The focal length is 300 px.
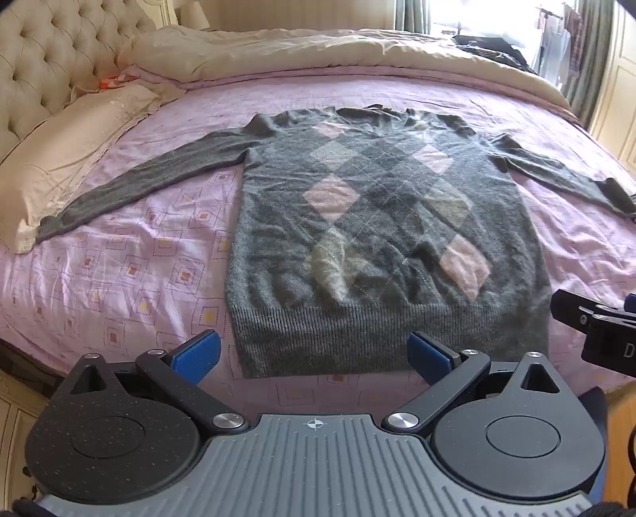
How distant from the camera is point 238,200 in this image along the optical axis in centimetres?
36.5

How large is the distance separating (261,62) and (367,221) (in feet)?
2.586

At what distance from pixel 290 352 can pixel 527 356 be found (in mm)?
195

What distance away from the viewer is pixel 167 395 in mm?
70

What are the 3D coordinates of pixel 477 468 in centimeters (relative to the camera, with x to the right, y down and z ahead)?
(3.2, 4.0, 4.1)

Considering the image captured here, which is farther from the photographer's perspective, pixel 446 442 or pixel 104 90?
pixel 104 90

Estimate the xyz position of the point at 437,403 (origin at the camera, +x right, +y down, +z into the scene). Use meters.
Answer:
(0.032, 0.036, 0.067)

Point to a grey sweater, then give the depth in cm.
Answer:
(369, 223), 32.9 cm

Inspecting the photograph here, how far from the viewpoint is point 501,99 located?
714mm

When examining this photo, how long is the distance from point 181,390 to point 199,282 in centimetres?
23.9

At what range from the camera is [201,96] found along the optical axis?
0.758 meters

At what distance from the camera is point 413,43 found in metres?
0.843

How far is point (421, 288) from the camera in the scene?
0.274 metres

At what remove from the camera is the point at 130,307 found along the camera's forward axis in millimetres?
279

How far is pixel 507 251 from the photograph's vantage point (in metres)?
0.298

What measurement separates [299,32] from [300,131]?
3.451ft

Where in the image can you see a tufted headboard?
(43, 60)

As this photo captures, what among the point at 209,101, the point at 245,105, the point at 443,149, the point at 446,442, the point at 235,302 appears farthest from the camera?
the point at 209,101

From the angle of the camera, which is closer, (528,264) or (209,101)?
(528,264)
